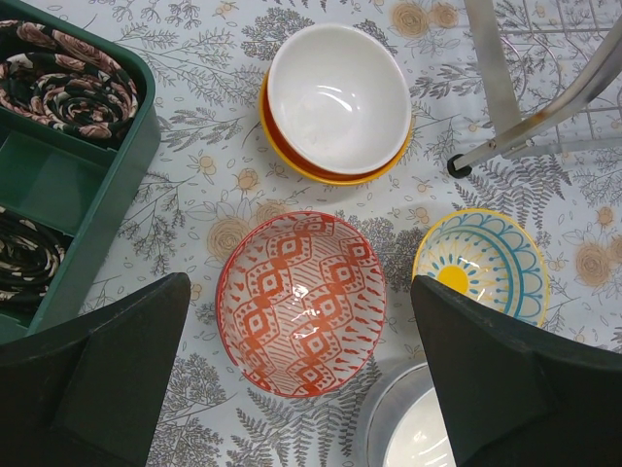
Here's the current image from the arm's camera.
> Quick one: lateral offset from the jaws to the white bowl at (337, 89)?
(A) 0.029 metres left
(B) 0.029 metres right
B
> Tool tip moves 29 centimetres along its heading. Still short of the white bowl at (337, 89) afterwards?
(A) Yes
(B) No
B
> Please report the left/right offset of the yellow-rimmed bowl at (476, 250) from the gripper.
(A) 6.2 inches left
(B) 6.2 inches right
B
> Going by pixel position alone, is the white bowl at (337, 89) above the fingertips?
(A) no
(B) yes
B
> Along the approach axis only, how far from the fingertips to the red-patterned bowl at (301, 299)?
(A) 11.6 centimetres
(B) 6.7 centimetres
B
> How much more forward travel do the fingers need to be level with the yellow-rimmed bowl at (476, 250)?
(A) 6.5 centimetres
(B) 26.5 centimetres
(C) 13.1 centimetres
C
